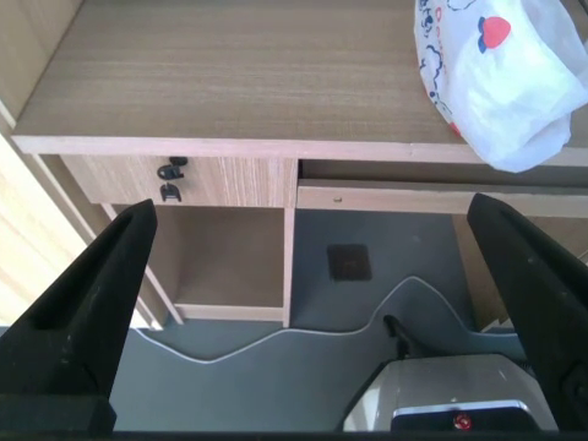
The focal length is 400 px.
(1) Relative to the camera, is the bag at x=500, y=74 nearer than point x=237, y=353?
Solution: yes
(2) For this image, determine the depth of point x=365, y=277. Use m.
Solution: Looks like 1.122 meters.
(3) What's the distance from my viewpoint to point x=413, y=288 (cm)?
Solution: 111.0 centimeters, roughly.
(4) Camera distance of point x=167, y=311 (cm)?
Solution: I'd say 97.3 centimeters.
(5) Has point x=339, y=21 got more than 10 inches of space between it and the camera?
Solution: yes
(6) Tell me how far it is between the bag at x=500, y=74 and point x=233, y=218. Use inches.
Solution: Around 31.5 inches.
